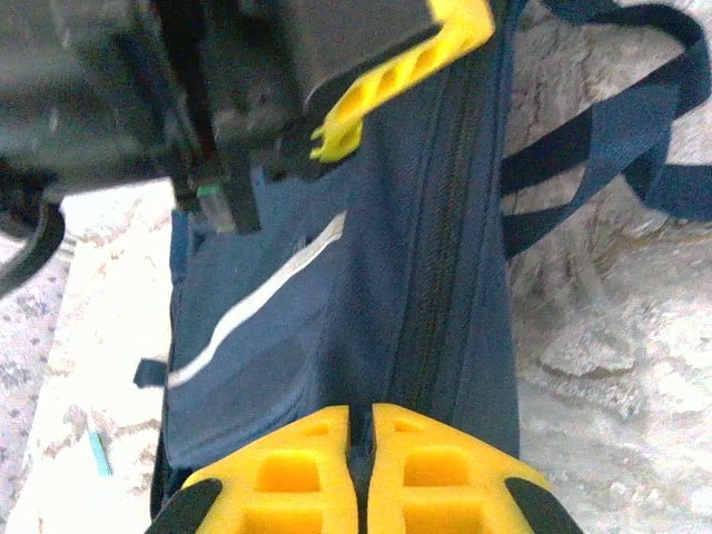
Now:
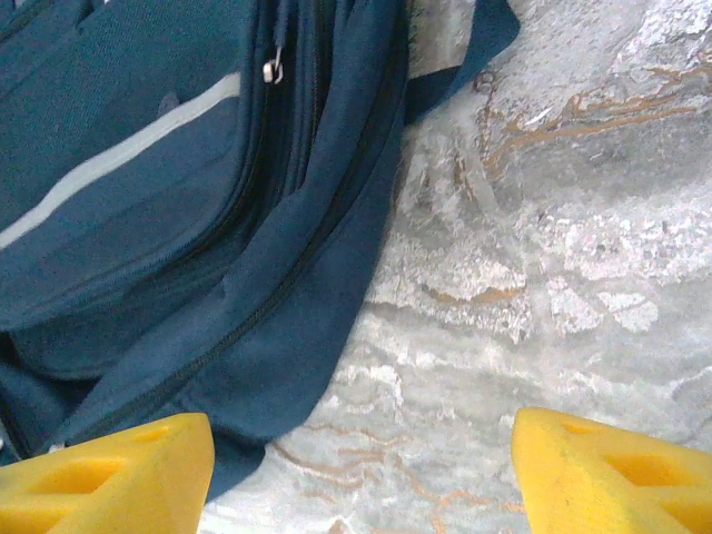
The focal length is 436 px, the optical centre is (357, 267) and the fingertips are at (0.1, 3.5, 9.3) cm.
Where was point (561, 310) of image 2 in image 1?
[667, 392]
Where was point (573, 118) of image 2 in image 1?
[674, 229]
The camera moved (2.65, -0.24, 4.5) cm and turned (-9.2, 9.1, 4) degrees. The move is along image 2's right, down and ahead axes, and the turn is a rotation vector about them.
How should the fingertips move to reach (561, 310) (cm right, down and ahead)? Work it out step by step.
Same point in image 1: (667, 392)
Lens distortion: small
With the camera's turn undone = (667, 392) rotated by (9.2, -9.1, -4) degrees = (571, 294)
Parallax in y = 294 - 310 = -16 px
Pixels from centre = 294 - 267 = 27 px
Depth = (focal length * move down - pixels from centre * move ahead) / parallax = (436 * (-0.24) - 27 * 4.5) / (-16) = (-104.64 - 121.5) / (-16) = -226.14 / (-16) = 14.1 cm
Right of the camera = (x - centre x) * depth / focal length = (561 - 357) * 14.1 / 436 = 6.6 cm
Down from the camera = (y - centre y) * depth / focal length = (310 - 267) * 14.1 / 436 = 1.4 cm
Offset = (right, down, depth) - fingertips = (6.6, 1.4, 14.1) - (0.1, 3.5, 9.3) = (6.5, -2.1, 4.8) cm
Between the fingers? no
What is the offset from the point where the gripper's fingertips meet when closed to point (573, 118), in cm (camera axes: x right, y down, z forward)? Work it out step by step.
Same point in image 1: (674, 229)
Lens distortion: small
With the camera's turn undone = (674, 229) rotated by (9.2, -9.1, -4) degrees = (580, 145)
Parallax in y = 145 - 118 = 27 px
Pixels from centre = 145 - 267 = -122 px
Depth = (focal length * move down - pixels from centre * move ahead) / parallax = (436 * (-0.24) - (-122) * 4.5) / 27 = (-104.64 - (-549)) / 27 = 444.36 / 27 = 16.5 cm
Right of the camera = (x - centre x) * depth / focal length = (573 - 357) * 16.5 / 436 = 8.2 cm
Down from the camera = (y - centre y) * depth / focal length = (118 - 267) * 16.5 / 436 = -5.6 cm
Offset = (right, down, depth) - fingertips = (8.2, -5.6, 16.5) - (0.1, 3.5, 9.3) = (8.1, -9.1, 7.2) cm
Between the fingers? no
